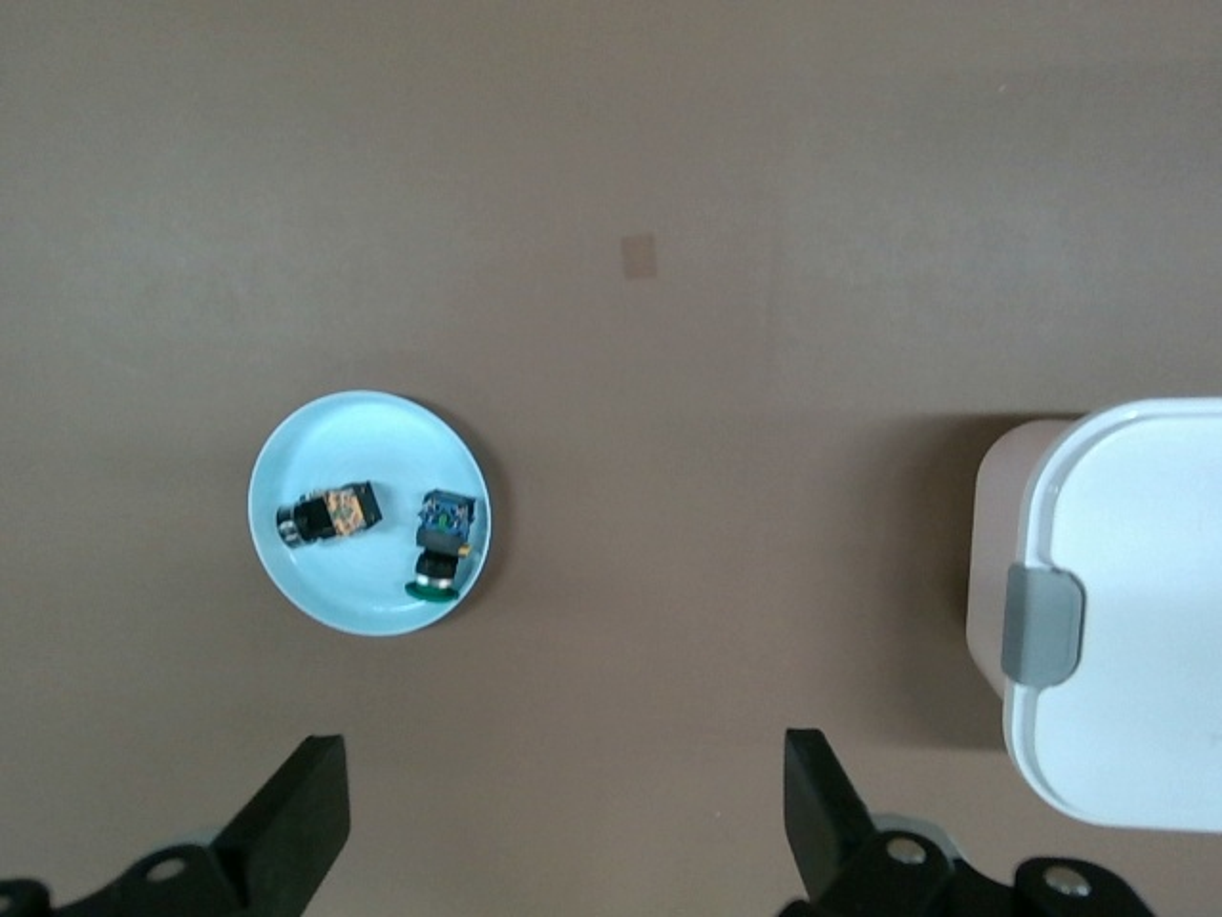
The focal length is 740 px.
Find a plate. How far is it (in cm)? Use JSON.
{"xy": [363, 434], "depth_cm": 55.2}
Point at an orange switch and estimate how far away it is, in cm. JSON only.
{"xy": [331, 518], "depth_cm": 53.6}
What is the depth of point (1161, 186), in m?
0.489
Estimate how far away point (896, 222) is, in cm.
50.5
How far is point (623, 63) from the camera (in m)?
0.501
